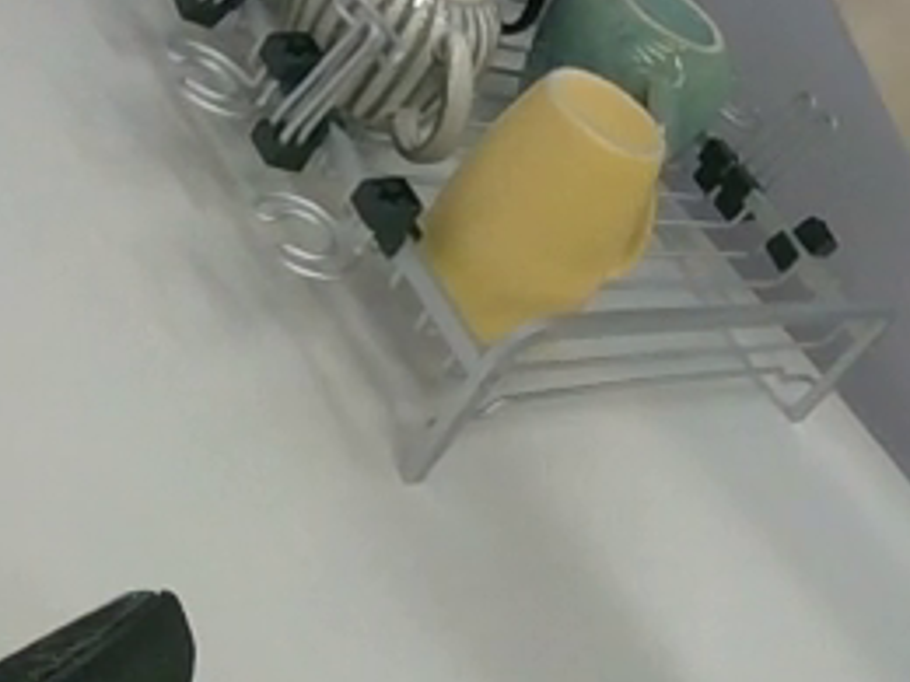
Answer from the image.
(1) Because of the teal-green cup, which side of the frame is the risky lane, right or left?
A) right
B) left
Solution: A
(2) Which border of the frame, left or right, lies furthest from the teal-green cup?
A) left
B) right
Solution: A
